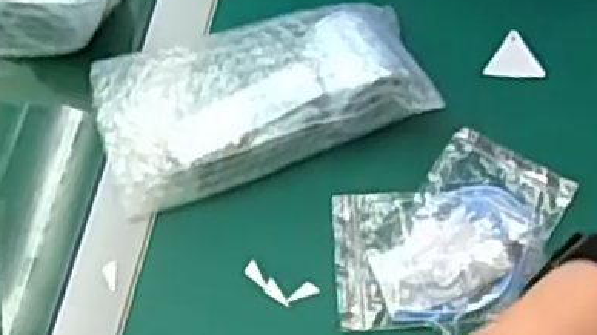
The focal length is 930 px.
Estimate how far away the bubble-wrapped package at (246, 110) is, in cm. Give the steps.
Edge pixels: (102, 148), (420, 66)
Physical span ≈ 20.9 cm
Span in pixels = √((420 − 102)² + (148 − 66)²) = 328 px
Distance = focal length × physical span ÷ span in pixels = 930 × 20.9 ÷ 328 = 59.3 cm
